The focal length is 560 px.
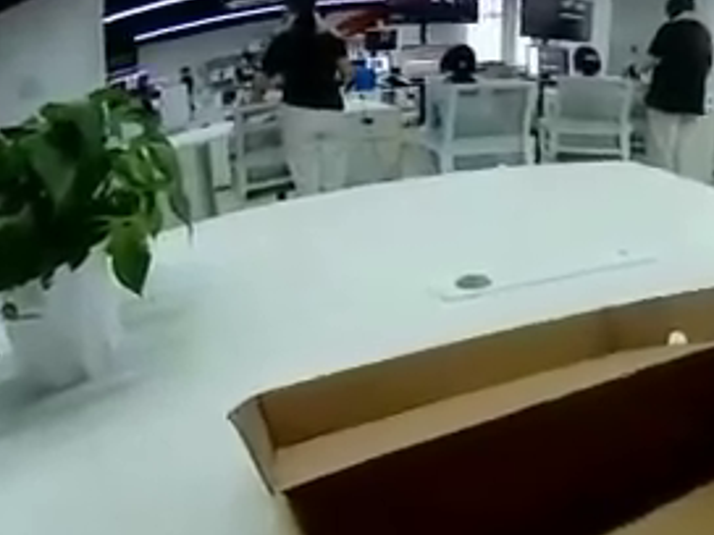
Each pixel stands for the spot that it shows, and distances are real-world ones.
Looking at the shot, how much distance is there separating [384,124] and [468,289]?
8.681 ft

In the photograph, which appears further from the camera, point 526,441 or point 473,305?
point 473,305

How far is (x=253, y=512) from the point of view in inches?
13.22

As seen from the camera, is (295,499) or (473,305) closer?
(295,499)

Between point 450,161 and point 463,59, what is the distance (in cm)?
62.8

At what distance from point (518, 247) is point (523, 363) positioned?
325 millimetres

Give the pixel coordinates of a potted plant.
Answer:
(22, 218)

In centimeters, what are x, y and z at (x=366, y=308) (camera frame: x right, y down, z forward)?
(1.0, 4.3, 59.2)

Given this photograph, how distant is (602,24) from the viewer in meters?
5.37

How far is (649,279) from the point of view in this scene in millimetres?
579

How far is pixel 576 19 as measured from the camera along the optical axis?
332.4 centimetres

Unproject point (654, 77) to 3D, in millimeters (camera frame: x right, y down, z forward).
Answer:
(1717, -1286, 2976)

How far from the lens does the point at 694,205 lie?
2.835ft

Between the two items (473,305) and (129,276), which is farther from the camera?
(473,305)

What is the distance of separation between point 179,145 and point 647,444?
3062mm

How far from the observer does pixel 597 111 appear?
307.1cm

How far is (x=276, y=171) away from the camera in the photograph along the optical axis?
10.327 feet

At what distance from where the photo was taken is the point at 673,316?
0.36 m
